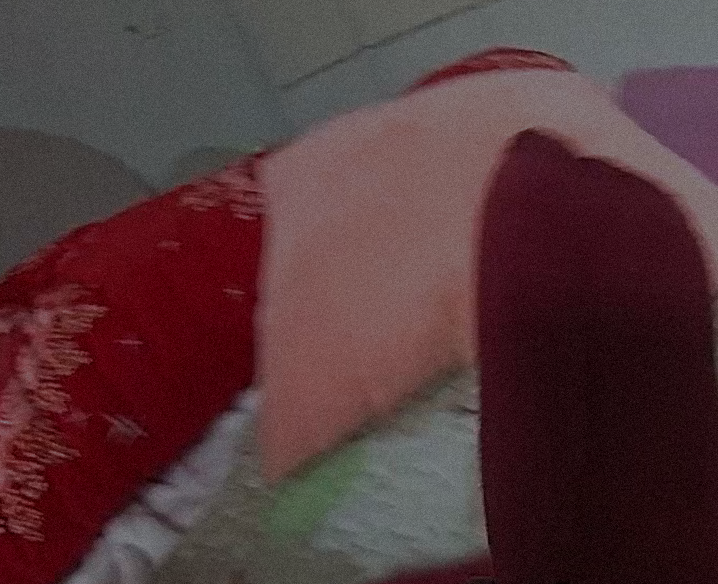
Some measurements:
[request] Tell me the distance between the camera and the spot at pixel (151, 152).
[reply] 192.7 centimeters.
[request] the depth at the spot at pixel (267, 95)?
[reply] 235.7 centimeters.
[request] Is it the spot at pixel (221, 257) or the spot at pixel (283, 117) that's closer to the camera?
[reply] The spot at pixel (221, 257).
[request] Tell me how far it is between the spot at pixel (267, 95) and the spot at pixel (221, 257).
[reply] 180.4 centimeters.
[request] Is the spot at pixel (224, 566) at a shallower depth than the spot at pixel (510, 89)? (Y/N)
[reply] Y.
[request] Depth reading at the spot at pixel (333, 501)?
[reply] 44.2 centimeters.
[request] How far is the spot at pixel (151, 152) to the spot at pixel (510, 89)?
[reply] 158.3 centimeters.
